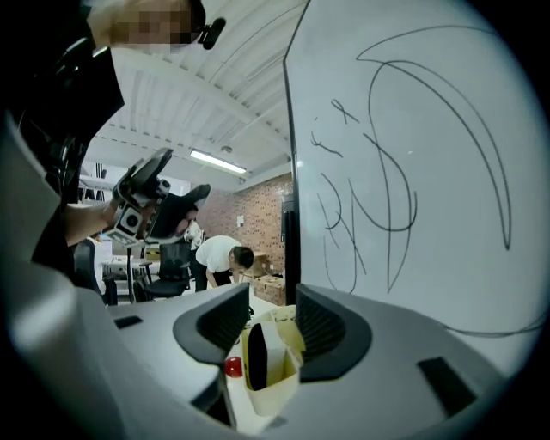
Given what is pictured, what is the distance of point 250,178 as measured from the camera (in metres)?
3.57

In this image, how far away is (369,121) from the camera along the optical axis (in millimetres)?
79

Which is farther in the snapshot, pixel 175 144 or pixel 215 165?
pixel 215 165

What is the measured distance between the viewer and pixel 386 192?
0.245 feet

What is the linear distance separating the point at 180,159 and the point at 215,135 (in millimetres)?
1106

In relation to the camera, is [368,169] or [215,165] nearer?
[368,169]

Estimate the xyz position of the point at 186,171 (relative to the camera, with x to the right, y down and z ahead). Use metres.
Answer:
(-2.022, -1.092, 2.598)

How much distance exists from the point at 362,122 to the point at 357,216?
8.5 cm

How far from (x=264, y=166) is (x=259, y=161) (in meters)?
0.24

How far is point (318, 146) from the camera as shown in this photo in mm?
157

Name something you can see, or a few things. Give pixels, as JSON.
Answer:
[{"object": "eraser", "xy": [255, 357]}, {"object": "box", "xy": [280, 377]}]

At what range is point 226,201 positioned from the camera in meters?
4.23

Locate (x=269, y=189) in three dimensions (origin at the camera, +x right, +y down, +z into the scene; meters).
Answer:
(-0.088, -0.696, 3.078)

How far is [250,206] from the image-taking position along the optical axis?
3447mm

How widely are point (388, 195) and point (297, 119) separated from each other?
0.23 meters

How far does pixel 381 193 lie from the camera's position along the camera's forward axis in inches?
3.11

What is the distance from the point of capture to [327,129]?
0.443ft

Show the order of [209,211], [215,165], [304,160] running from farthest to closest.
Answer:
[209,211] > [215,165] > [304,160]
